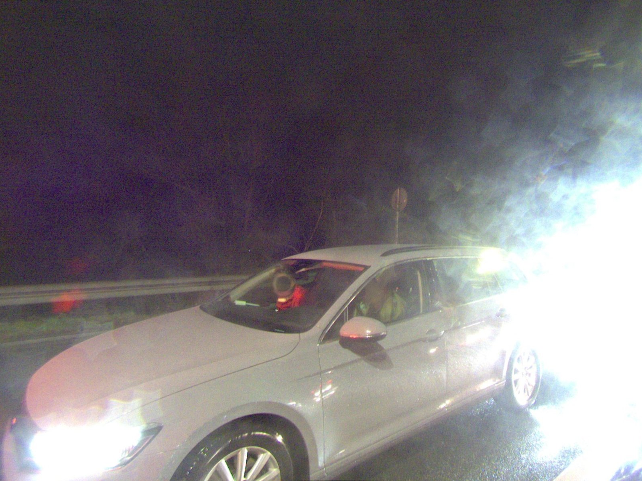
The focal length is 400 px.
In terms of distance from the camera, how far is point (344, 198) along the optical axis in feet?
53.8

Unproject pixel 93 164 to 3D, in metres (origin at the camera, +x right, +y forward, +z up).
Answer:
(-7.99, 14.35, 2.56)

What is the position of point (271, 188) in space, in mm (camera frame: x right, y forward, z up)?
(-2382, 19148, 2390)

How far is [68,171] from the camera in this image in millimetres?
13785

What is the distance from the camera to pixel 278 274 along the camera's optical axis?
3464 millimetres

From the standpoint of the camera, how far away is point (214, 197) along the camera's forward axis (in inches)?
658

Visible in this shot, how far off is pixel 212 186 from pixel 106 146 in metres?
4.64

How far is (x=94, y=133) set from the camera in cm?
1368

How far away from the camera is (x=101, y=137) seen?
1388 centimetres

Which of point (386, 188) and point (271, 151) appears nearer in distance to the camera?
point (271, 151)

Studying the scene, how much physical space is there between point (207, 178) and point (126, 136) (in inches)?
154

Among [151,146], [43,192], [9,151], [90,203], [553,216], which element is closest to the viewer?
[90,203]

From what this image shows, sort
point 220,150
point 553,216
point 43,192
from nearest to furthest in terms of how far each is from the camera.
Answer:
point 220,150, point 553,216, point 43,192

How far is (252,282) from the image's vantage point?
3.56 m

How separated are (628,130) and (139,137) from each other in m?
49.4

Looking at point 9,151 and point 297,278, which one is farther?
point 9,151

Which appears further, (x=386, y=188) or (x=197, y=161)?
(x=386, y=188)

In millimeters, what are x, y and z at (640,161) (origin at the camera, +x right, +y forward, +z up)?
(28194, 33898, 6687)

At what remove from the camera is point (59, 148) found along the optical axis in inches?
524

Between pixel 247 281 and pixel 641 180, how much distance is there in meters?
41.1

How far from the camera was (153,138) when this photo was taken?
13.8 meters

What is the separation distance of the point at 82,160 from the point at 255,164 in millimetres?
6197

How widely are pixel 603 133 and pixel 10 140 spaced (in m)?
53.4
